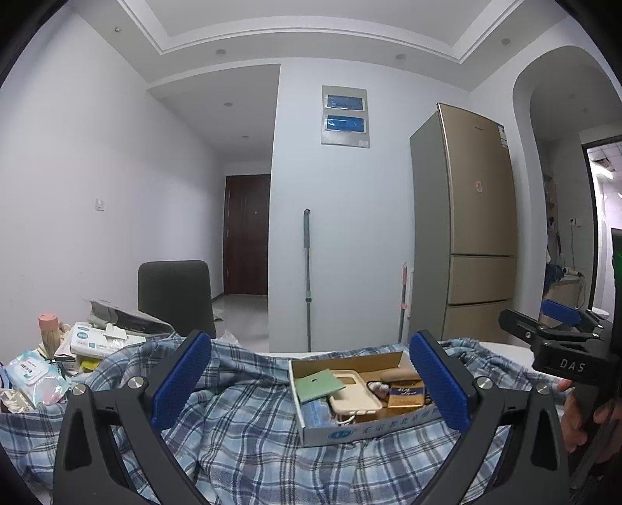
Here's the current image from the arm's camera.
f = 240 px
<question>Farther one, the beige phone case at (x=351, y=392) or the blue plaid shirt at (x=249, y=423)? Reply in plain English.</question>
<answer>The beige phone case lies farther out.</answer>
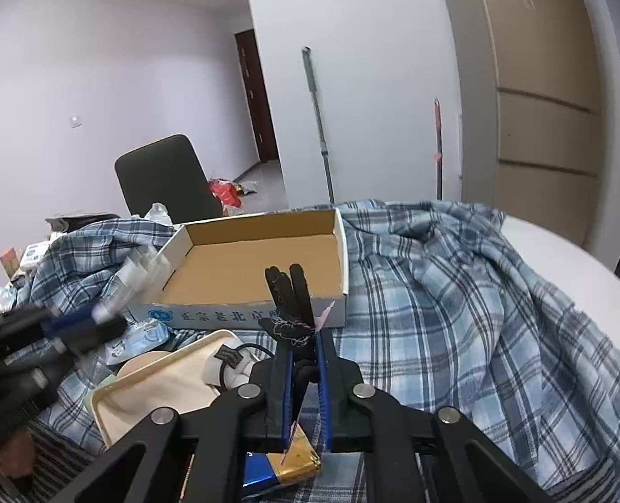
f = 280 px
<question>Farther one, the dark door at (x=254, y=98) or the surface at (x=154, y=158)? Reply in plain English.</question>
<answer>The dark door at (x=254, y=98) lies farther out.</answer>
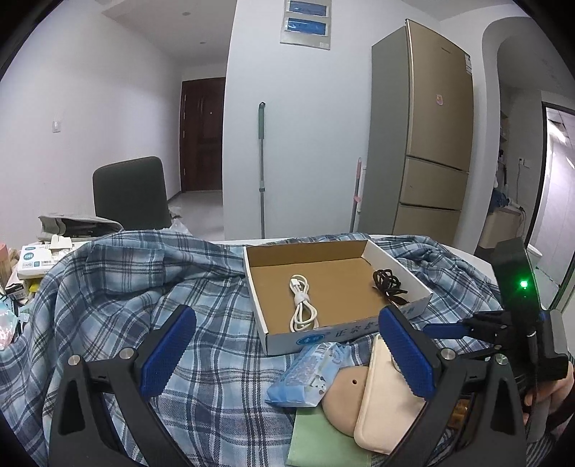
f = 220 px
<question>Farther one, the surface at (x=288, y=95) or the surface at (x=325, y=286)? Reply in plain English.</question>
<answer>The surface at (x=288, y=95) lies farther out.</answer>
